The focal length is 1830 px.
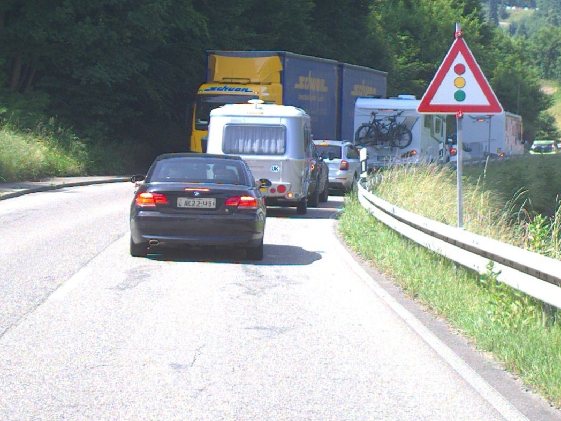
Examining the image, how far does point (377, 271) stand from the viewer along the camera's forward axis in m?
22.6

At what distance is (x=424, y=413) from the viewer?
10519 mm

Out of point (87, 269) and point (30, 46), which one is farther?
point (30, 46)

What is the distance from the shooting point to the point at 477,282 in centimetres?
1631

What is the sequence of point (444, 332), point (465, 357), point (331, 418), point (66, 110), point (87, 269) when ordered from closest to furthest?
point (331, 418) < point (465, 357) < point (444, 332) < point (87, 269) < point (66, 110)

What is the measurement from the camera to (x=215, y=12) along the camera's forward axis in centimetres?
6372

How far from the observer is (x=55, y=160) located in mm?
49647

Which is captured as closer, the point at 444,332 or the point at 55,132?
the point at 444,332

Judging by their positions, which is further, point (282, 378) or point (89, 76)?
point (89, 76)

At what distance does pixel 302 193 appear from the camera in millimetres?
35667

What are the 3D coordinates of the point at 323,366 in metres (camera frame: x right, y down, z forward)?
(0.29, 1.07, 12.71)

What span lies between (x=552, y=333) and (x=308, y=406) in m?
2.41

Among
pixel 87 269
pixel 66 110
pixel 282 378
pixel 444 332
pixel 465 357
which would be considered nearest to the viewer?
pixel 282 378

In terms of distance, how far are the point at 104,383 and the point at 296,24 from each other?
6166 cm

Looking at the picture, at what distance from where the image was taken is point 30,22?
55361 mm

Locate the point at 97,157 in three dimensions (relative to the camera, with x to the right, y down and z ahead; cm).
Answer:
(-538, -156, 5399)

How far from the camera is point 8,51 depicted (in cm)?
5653

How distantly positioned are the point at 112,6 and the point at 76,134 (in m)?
4.29

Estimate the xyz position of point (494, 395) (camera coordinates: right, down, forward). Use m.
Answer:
(1.32, 1.13, 11.39)

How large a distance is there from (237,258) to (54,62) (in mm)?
33808

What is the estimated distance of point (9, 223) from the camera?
31.7 meters

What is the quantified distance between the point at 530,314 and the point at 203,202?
400 inches

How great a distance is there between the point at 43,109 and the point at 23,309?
39.5 m
